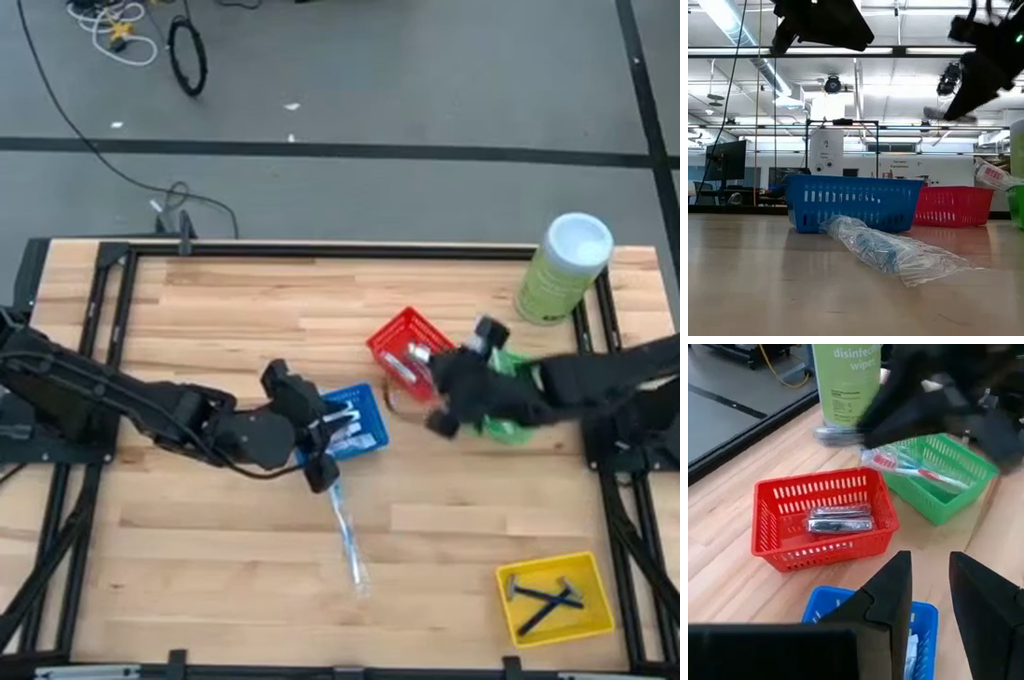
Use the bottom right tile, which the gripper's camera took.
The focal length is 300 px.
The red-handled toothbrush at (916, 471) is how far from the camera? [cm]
about 37.8cm
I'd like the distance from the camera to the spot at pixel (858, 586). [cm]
about 34.3cm
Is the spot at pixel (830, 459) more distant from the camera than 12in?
yep
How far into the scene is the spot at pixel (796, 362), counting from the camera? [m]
about 2.897m
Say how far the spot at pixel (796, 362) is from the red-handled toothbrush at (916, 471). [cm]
about 291.1cm
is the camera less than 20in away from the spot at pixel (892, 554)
yep
